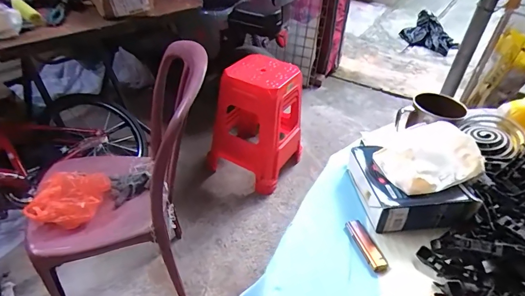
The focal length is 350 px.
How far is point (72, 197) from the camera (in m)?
0.967
